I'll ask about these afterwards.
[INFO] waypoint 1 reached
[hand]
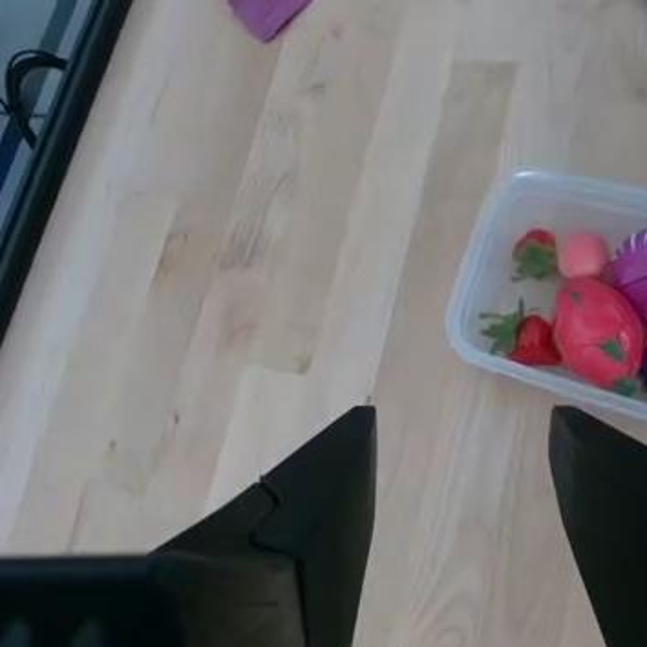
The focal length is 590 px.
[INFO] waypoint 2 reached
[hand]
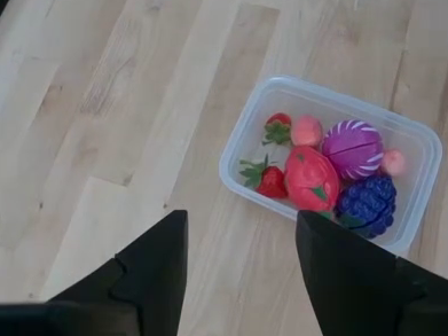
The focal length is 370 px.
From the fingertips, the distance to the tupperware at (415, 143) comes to twenty-nine centimetres.
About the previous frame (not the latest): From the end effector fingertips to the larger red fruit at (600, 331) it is twenty-two centimetres.
